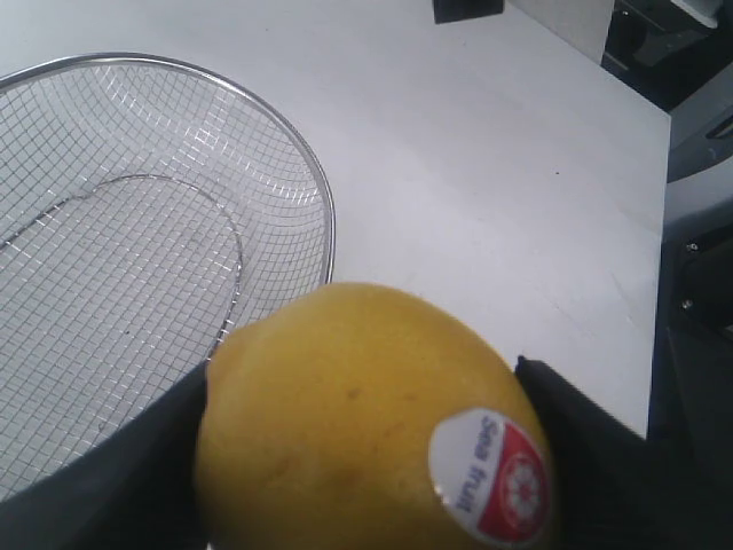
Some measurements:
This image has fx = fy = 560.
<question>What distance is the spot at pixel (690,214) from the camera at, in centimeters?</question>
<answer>58.6 centimeters.</answer>
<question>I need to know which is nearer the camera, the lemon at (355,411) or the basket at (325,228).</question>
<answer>The lemon.</answer>
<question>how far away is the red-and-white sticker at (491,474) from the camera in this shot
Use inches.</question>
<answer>3.0 inches.</answer>
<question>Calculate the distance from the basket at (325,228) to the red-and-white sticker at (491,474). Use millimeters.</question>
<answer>260 millimeters.</answer>
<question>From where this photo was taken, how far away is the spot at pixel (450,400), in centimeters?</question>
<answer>8.1 centimeters.</answer>
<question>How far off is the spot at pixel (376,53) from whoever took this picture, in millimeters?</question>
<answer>539 millimeters.</answer>
